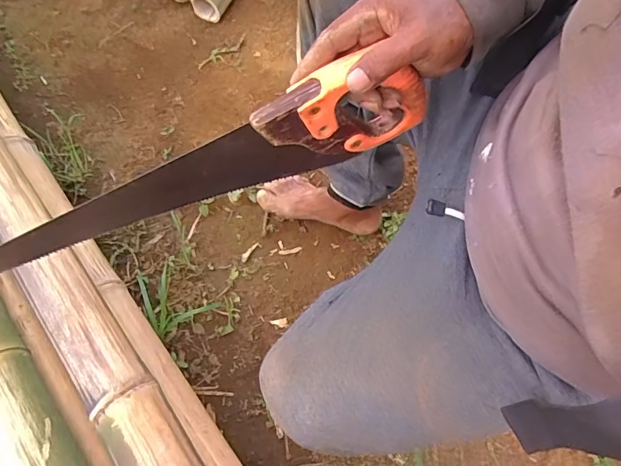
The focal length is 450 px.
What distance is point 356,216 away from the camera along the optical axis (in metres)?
0.77

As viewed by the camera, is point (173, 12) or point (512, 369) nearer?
point (512, 369)

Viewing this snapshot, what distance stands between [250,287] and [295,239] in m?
0.12

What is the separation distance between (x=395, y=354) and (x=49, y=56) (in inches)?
42.26

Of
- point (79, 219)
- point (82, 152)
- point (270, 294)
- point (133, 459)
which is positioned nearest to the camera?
point (79, 219)

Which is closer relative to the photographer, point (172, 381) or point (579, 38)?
point (579, 38)

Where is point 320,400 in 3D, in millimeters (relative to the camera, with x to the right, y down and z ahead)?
(9, 166, 442)

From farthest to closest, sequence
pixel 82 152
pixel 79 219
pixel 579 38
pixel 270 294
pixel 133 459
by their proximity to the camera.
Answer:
pixel 82 152 → pixel 270 294 → pixel 133 459 → pixel 79 219 → pixel 579 38

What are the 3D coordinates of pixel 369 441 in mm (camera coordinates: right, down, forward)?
(59, 212, 454)

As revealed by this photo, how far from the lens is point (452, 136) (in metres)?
0.45

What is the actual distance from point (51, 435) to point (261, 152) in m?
0.39

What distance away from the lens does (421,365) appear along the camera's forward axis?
0.43m

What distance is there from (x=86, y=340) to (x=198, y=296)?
257 millimetres

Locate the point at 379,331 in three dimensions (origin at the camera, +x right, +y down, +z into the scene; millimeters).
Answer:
(67, 96, 436)

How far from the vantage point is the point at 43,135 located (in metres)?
0.94

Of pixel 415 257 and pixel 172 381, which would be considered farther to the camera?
pixel 172 381

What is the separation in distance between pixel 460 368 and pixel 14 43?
1193mm

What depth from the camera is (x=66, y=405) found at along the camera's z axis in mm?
543

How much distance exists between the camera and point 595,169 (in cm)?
23.2

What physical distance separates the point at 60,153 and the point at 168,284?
38.1 cm

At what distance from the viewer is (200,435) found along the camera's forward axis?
1.854 feet

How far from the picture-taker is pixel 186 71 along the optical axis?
3.363 ft

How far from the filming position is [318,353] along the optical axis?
0.46 metres
